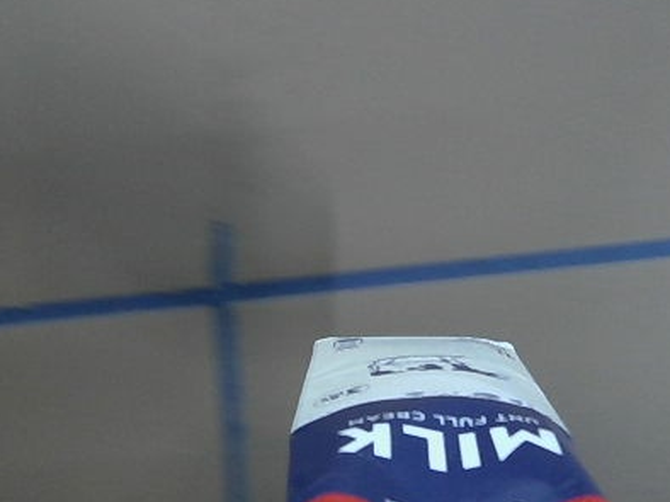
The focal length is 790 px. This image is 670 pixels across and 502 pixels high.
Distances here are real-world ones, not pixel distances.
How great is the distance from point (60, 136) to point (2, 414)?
0.14 m

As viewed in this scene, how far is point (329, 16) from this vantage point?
0.40 m

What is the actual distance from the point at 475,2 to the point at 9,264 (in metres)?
0.27

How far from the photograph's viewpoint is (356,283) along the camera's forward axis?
400 mm

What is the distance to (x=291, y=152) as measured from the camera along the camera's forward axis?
40.0cm

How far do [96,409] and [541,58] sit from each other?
0.29 metres

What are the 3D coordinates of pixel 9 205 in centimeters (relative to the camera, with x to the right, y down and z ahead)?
(-16.2, -2.3, 41.0)

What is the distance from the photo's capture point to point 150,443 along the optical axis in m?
0.41

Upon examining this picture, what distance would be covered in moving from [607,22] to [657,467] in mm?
236

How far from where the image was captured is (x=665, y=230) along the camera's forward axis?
0.40m

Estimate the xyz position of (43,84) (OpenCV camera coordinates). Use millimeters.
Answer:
(-144, -82, 405)

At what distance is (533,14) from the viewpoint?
0.39 m

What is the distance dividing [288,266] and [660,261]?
0.638 feet

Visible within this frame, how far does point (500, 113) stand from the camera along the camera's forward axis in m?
0.40

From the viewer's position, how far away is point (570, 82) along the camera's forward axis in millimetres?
397

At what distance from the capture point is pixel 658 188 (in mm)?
402

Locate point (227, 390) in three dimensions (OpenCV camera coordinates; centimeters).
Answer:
(-5.5, 7.1, 40.8)

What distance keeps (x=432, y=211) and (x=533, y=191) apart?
53 mm
